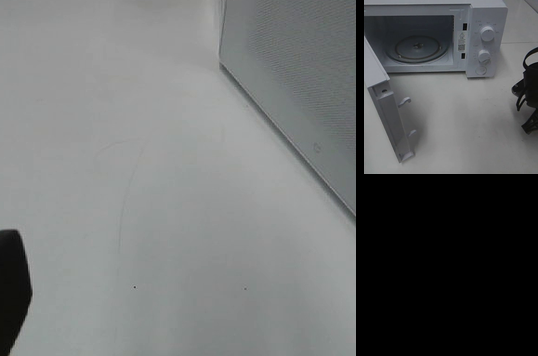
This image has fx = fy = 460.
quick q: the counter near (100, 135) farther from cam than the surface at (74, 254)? yes
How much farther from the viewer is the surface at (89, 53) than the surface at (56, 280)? 175 mm
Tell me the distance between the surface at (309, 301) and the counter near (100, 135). 257 mm
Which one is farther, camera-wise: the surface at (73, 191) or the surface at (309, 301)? the surface at (73, 191)
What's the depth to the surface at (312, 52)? 378 mm
